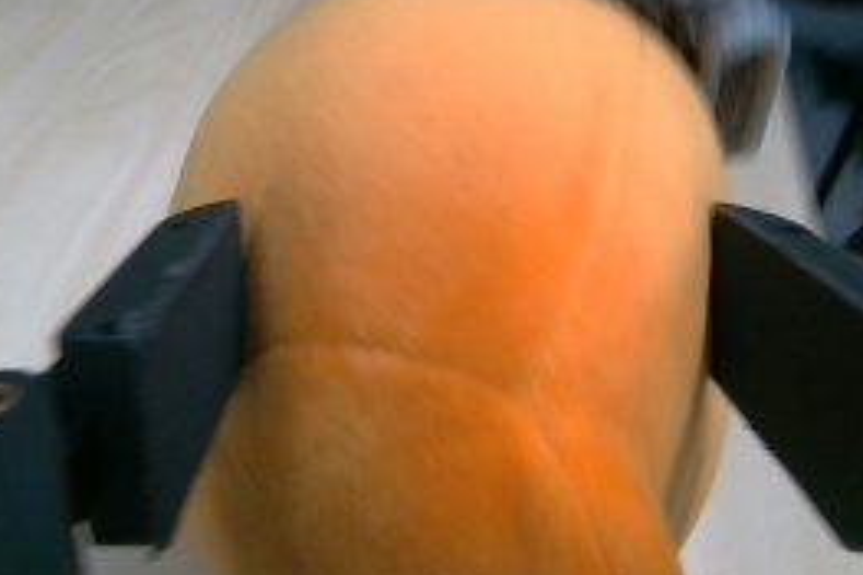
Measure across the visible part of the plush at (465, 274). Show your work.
Actual size ≈ 6.1 cm
Endpoints: (248, 277), (707, 272)
Size in the image = sqrt((707 - 248)^2 + (277 - 272)^2) = 459 px
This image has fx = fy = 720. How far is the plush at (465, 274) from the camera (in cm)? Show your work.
Distance from the camera = focal length * actual size / size in the image = 720 * 6.1 / 459 = 9.6 cm
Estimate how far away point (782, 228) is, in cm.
9.1
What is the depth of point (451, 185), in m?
0.09
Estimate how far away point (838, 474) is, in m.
0.07
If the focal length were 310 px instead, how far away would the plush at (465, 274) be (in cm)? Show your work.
Distance from the camera = focal length * actual size / size in the image = 310 * 6.1 / 459 = 4.1 cm
